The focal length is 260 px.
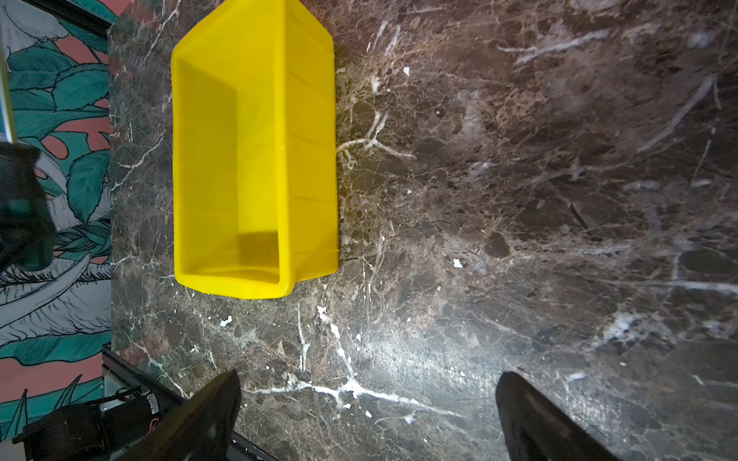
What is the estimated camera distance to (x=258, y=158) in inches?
12.12

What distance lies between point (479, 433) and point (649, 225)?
0.167 meters

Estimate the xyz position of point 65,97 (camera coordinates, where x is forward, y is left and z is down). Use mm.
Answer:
(574, 666, -284)

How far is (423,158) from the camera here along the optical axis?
0.214 m

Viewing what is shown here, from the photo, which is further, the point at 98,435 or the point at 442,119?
the point at 98,435

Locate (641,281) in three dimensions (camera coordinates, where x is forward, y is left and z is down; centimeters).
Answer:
(14.7, -15.8, 2.5)

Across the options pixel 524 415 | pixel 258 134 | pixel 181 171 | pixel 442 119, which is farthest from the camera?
pixel 258 134

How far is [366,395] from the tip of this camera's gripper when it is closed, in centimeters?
17.2

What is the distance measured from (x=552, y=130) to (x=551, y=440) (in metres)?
0.169

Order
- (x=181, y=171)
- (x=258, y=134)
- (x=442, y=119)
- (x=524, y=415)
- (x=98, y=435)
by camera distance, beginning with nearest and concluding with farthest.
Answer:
(x=524, y=415) → (x=442, y=119) → (x=181, y=171) → (x=258, y=134) → (x=98, y=435)

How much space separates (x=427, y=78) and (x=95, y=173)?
80.2cm

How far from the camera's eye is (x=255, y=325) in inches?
12.91

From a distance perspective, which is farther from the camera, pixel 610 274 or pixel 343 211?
pixel 343 211

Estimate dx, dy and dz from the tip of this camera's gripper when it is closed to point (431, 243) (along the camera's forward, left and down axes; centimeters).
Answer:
(11.5, -5.3, -4.3)

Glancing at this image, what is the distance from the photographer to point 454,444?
0.658 feet

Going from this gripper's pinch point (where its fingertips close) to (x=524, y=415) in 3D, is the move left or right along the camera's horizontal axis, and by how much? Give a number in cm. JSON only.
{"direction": "right", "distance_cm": 4.7}

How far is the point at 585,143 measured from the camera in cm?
16.0

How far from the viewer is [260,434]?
0.321 metres

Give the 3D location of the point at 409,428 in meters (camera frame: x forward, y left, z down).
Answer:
(0.220, -0.037, 0.154)

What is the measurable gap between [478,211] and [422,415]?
0.162 meters

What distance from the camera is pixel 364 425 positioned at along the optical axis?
0.797 ft

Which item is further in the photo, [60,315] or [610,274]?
[60,315]

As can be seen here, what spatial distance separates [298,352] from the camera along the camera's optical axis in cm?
28.8

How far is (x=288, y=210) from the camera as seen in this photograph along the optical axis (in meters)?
0.186

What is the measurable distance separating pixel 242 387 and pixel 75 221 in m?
0.600

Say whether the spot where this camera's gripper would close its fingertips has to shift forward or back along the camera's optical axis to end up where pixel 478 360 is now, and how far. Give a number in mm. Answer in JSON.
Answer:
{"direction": "forward", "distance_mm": 97}

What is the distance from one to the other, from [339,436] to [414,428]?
0.286 ft
